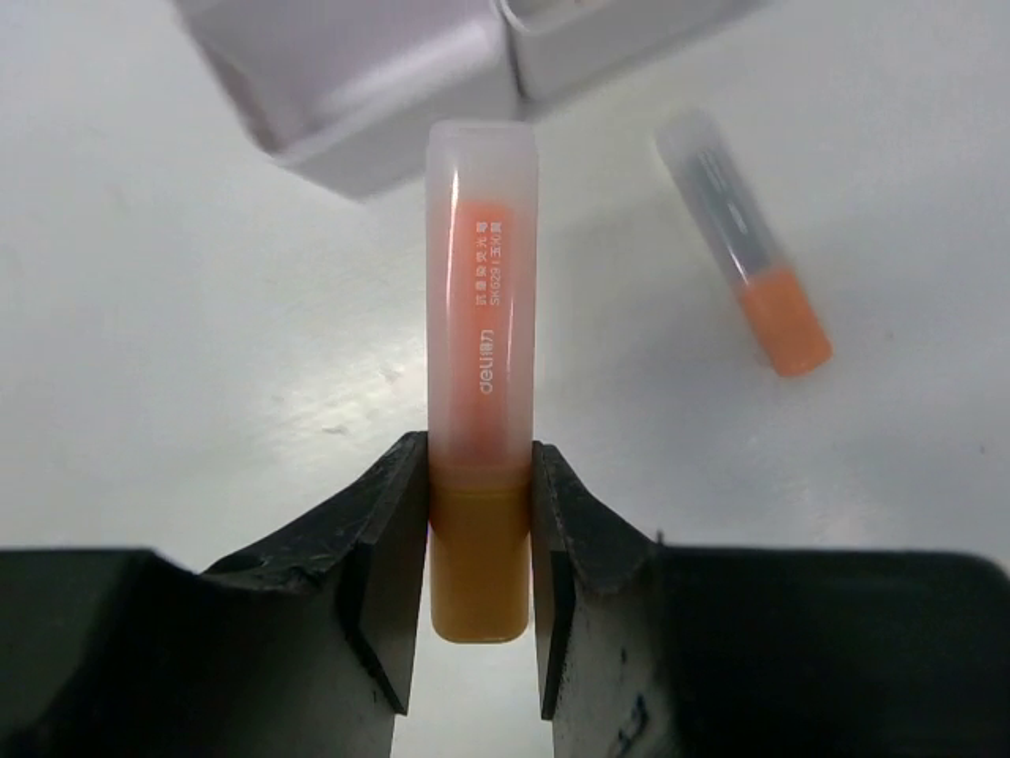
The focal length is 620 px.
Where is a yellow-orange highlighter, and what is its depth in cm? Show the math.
Position in the image: (482, 161)
Endpoints: (482, 122), (482, 641)
Apparent size = 641 - 122 = 519 px
Real size ≈ 11.3 cm
Distance = focal length * real size / apparent size = 620 * 11.3 / 519 = 13.5 cm
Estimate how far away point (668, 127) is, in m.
0.256
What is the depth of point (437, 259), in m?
0.136
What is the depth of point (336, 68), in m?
0.258
